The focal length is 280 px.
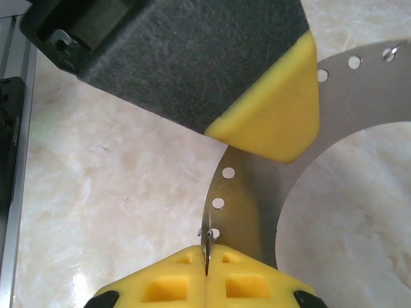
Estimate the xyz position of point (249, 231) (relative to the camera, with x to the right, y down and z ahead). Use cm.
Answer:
(1.7, 2.9, 10.4)

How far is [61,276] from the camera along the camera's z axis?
0.667 ft

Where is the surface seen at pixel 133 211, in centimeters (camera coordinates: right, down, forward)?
(-6.1, 4.9, 23.5)

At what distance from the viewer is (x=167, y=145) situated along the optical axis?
282 mm

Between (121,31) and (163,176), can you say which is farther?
(163,176)

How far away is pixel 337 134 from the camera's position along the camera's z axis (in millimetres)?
93

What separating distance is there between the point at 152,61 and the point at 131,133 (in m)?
0.24

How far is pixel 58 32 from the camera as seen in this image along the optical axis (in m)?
0.07

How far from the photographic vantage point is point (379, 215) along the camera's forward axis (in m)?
0.23

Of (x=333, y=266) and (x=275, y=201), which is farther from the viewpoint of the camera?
(x=333, y=266)

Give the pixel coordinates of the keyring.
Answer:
[259, 202]

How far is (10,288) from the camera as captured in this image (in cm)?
19.9

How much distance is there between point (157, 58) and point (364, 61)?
67 mm

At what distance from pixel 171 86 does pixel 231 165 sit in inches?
1.72

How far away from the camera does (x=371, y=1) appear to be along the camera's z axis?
0.48 m

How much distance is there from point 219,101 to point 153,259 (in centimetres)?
17.4

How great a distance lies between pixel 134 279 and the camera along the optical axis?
7.1 cm

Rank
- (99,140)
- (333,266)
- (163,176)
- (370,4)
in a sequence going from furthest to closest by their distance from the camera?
1. (370,4)
2. (99,140)
3. (163,176)
4. (333,266)
